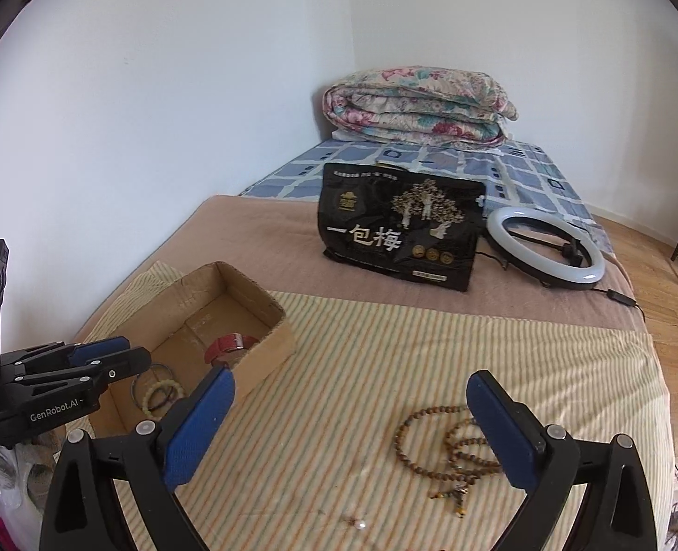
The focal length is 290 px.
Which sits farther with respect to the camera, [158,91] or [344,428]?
[158,91]

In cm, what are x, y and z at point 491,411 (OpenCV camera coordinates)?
(5.2, 4.6, 8.0)

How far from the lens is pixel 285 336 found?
29.7 centimetres

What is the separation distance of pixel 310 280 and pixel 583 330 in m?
0.410

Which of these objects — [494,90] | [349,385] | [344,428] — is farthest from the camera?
[494,90]

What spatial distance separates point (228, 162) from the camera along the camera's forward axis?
71.3 centimetres

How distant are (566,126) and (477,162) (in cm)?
81.1

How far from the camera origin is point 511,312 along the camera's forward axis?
0.337m

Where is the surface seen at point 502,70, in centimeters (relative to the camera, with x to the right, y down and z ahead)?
(79.4, -103.1, 97.1)

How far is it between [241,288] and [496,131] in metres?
1.022

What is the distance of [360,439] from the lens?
23.8cm

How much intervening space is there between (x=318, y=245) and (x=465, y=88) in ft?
2.667

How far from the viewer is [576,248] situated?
1.285 ft

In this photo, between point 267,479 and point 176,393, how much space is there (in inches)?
5.99

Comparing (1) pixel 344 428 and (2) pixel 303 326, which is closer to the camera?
(1) pixel 344 428

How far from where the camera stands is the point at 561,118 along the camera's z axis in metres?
0.968

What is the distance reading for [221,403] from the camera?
0.307ft

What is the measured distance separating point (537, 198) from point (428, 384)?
0.661m

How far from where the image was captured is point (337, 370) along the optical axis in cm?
30.1

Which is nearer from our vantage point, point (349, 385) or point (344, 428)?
point (344, 428)

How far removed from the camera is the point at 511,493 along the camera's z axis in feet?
0.551

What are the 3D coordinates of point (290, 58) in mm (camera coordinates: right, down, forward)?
(-178, -776, 799)

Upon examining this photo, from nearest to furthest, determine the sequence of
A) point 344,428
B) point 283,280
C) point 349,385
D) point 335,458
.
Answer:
point 335,458 < point 344,428 < point 349,385 < point 283,280
